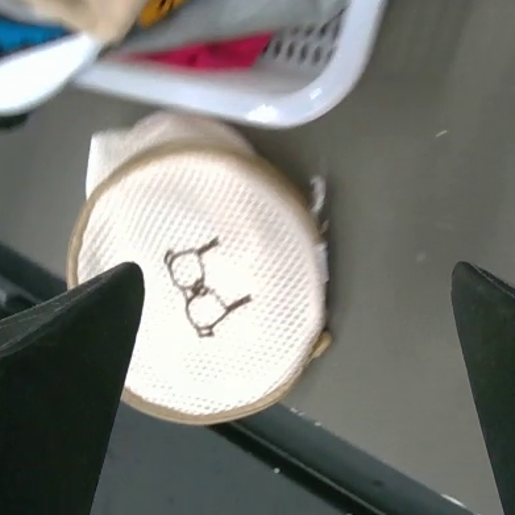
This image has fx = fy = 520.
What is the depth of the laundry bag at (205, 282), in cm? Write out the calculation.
True size ≈ 19.3 cm
Edge pixels: (134, 128), (264, 408)
Size in pixels = √((264 - 134)² + (408 - 128)²) = 309 px
Distance from the camera = focal length × true size / size in pixels = 520 × 19.3 / 309 = 32.5 cm
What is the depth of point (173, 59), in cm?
29.1
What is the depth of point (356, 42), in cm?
20.7
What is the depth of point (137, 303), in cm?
14.3
